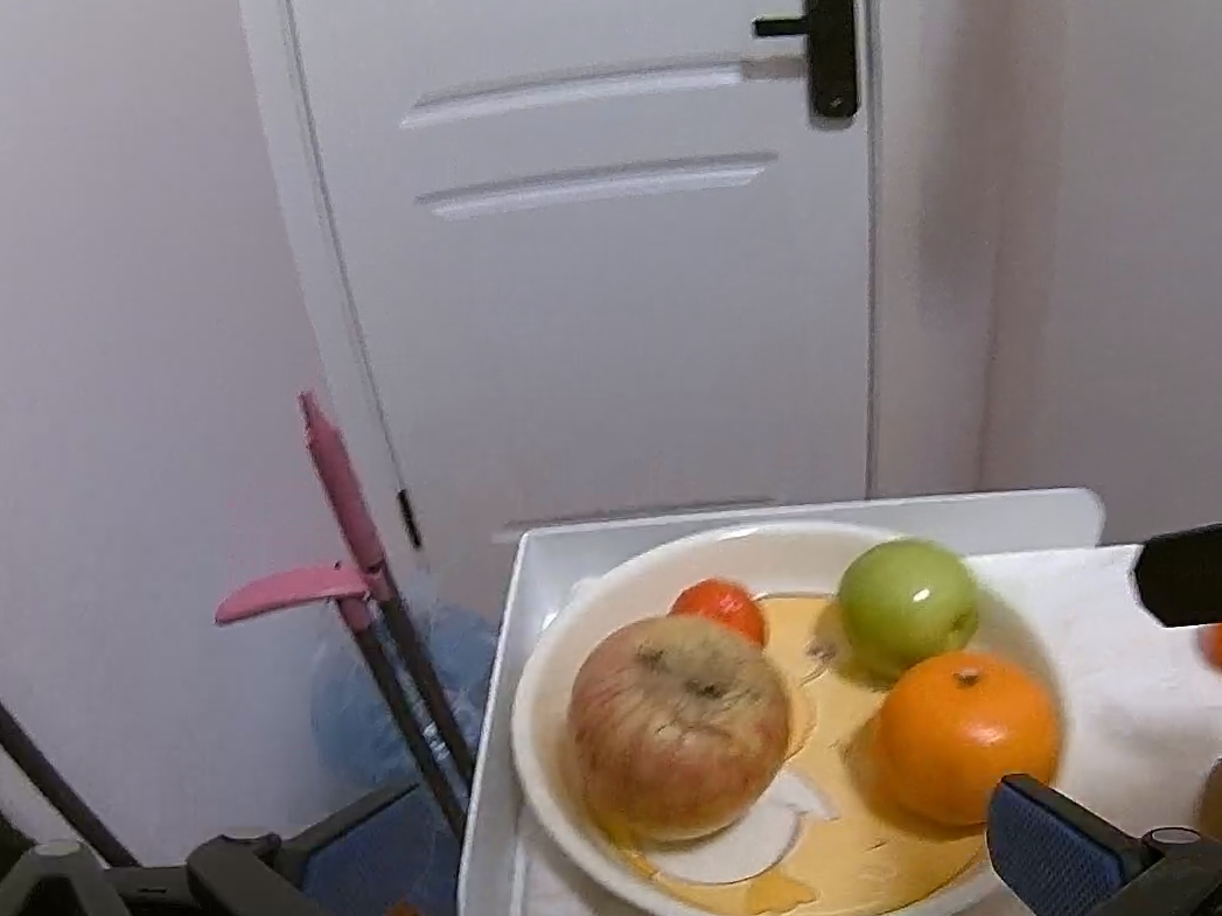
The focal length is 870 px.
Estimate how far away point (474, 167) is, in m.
1.046
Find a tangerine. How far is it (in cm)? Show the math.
Location: (964, 725)
Endpoints: (921, 816), (1012, 664)
Apparent size = √((1012 - 921)² + (816 - 664)²) = 177 px
True size ≈ 5.8 cm
Distance from the camera = focal length × true size / apparent size = 870 × 5.8 / 177 = 28.5 cm
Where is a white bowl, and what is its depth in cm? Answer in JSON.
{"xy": [776, 556], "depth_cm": 37.6}
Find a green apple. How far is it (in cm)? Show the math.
Location: (906, 593)
Endpoints: (843, 629), (970, 574)
Apparent size = √((970 - 843)² + (629 - 574)²) = 138 px
True size ≈ 5.3 cm
Distance from the camera = focal length × true size / apparent size = 870 × 5.3 / 138 = 33.4 cm
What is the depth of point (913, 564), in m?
0.320
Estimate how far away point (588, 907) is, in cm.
26.8
